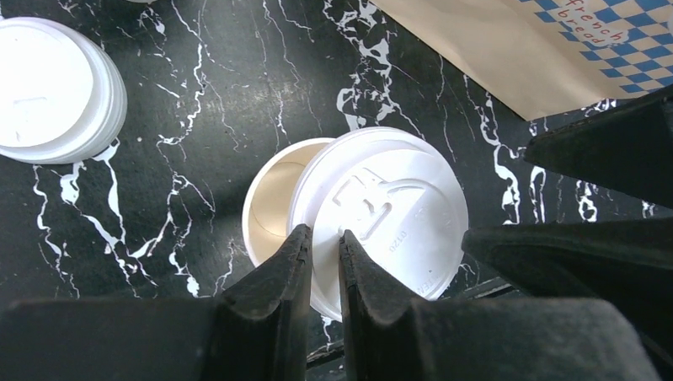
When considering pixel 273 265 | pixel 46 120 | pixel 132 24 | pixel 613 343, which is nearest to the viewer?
pixel 613 343

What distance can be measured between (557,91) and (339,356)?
0.991 ft

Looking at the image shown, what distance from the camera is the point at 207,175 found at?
27.9 centimetres

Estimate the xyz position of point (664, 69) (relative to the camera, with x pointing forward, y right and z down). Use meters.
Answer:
(0.238, 0.213, -0.078)

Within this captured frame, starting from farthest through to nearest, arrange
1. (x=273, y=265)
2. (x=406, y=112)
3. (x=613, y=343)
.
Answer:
(x=406, y=112), (x=273, y=265), (x=613, y=343)

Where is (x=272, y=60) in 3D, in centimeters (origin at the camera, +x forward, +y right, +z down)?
(28.7, -5.1, -10.3)

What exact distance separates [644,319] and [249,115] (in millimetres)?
258

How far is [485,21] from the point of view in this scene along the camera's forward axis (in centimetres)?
28.6

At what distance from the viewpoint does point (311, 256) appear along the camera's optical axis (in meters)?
0.132

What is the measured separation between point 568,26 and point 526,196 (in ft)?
0.620

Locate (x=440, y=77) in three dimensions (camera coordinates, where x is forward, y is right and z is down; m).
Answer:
(0.336, 0.095, -0.104)

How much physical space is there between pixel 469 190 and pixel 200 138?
250 mm

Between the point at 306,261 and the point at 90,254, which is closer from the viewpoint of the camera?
the point at 306,261

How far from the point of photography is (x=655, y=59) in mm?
232

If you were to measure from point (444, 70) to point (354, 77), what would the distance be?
0.090 m

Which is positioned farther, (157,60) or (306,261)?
(157,60)

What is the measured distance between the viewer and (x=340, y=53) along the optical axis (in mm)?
304

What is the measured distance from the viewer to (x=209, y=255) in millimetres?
284

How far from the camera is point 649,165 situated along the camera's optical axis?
14.6cm

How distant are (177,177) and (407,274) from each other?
0.632 feet

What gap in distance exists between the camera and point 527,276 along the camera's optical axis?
13.1 cm

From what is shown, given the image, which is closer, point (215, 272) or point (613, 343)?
point (613, 343)

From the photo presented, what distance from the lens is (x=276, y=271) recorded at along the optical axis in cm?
9.5
